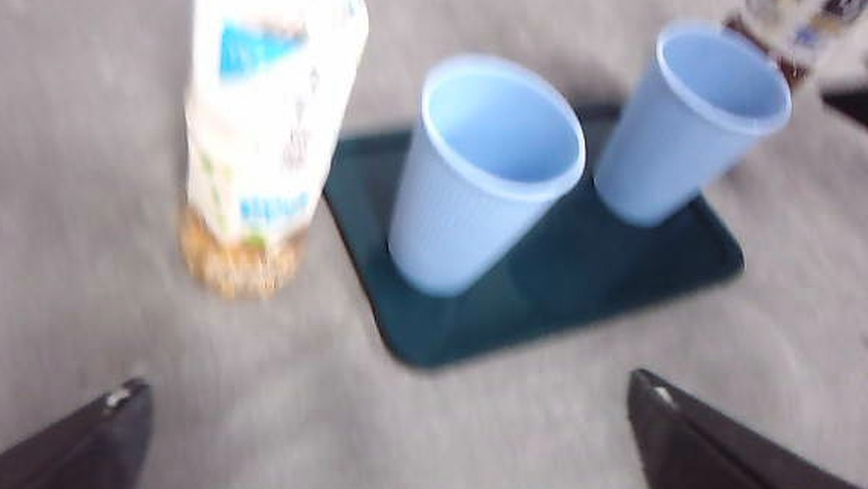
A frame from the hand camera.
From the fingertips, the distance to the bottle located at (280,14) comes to 167 millimetres.
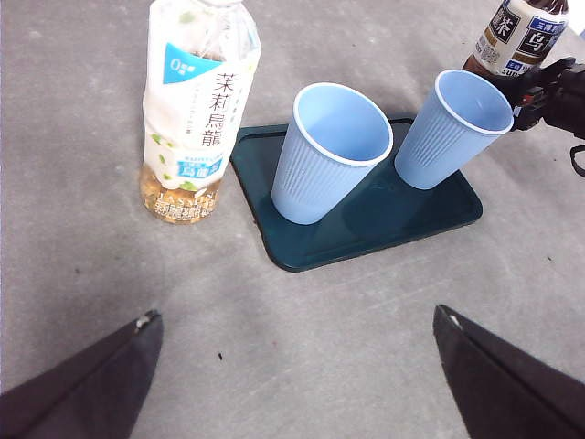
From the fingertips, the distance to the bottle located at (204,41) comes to 176 millimetres.
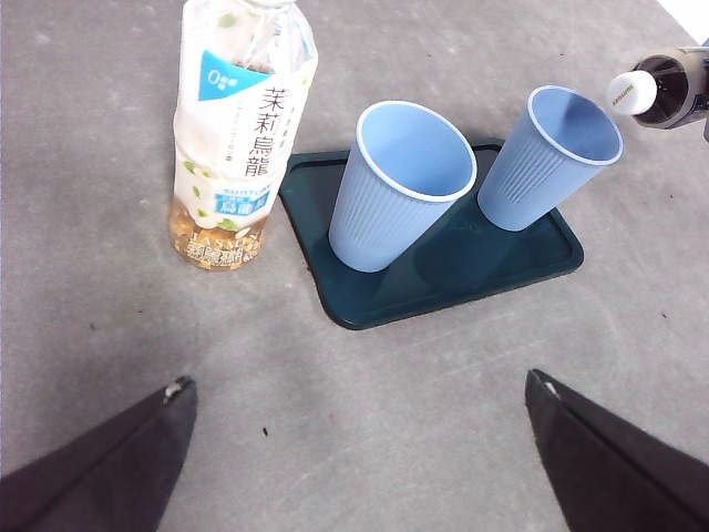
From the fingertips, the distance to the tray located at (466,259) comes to 317 millimetres.
